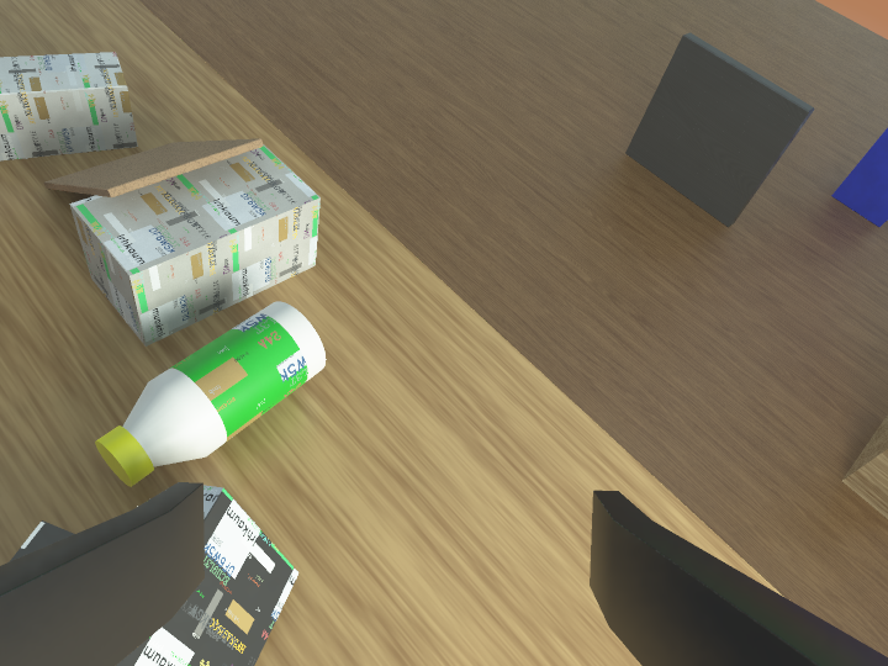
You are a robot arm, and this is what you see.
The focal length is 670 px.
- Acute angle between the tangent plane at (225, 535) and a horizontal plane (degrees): 59
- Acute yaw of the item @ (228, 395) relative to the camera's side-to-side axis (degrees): 51
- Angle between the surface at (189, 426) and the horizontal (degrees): 50
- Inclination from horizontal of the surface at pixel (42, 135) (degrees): 90
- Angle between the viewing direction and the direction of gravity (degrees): 41
